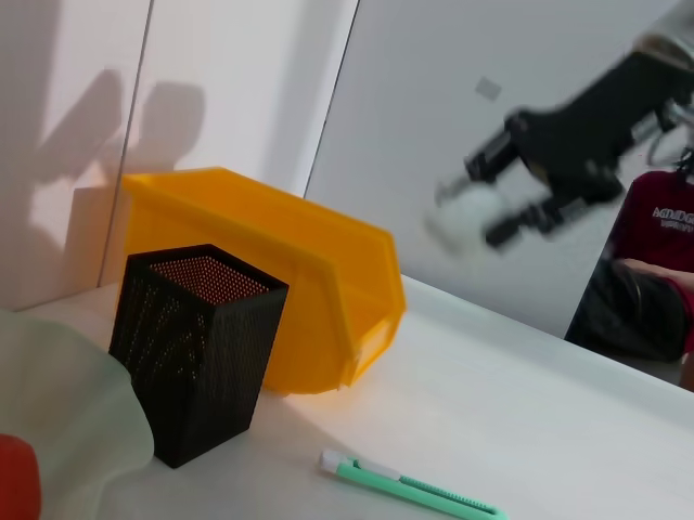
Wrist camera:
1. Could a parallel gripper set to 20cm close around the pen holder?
yes
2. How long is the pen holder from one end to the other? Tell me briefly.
Somewhere around 13.8cm.
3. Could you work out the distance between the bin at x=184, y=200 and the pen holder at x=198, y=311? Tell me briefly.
Roughly 14.3cm.
